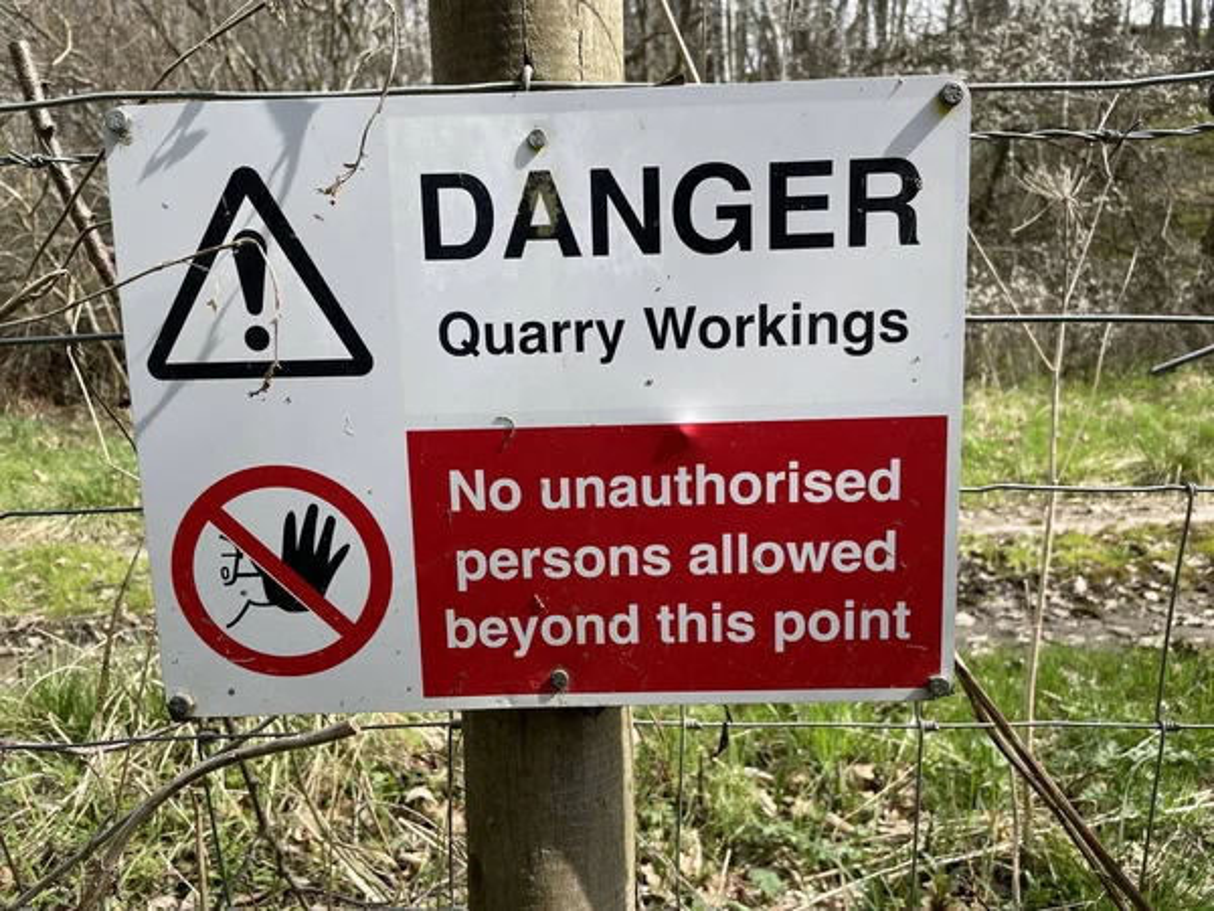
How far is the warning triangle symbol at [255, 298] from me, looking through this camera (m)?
0.721 m
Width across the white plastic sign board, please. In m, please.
0.445 m
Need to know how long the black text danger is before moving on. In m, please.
0.266 m
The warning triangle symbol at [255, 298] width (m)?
0.111 m
